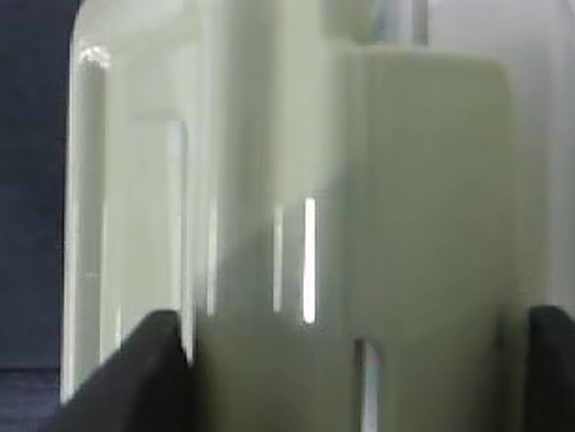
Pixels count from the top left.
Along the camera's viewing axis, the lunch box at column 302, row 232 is 10 cm out.
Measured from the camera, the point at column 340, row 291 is 10 cm away.
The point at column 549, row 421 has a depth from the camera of 10 cm.
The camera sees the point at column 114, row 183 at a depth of 16 cm.
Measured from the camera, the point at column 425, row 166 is 10 cm away.
